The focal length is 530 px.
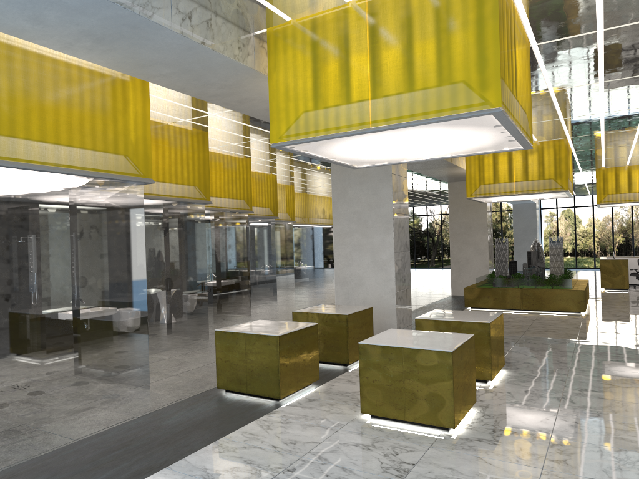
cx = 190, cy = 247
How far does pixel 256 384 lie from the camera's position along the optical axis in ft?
29.6

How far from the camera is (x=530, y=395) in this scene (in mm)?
8889

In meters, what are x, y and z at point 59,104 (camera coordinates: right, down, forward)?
(-2.03, -2.24, 8.32)

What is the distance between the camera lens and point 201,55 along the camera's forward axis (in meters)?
7.58

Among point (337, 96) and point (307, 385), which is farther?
point (307, 385)

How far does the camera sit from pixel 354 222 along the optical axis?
1413cm

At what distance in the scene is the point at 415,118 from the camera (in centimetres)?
680

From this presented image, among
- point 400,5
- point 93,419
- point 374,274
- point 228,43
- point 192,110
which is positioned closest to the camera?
point 400,5

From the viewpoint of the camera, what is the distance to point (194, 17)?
23.2 ft

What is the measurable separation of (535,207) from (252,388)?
42522 mm

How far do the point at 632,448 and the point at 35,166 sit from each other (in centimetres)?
867

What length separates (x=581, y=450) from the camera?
6.56 meters

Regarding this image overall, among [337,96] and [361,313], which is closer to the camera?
[337,96]

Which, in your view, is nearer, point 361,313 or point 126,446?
point 126,446

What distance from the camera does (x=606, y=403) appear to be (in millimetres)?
8347

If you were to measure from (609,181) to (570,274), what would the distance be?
6.97 meters

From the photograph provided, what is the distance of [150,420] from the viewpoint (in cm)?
816

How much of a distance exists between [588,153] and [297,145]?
19154mm

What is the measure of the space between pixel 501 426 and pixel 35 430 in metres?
6.65

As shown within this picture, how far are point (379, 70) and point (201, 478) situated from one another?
221 inches

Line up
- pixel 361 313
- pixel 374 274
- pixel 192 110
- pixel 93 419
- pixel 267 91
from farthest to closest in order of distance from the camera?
1. pixel 374 274
2. pixel 192 110
3. pixel 361 313
4. pixel 267 91
5. pixel 93 419

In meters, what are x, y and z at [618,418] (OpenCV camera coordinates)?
(6.17, 2.46, 7.68)

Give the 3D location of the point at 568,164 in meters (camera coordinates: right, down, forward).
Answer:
(12.92, -2.82, 18.16)
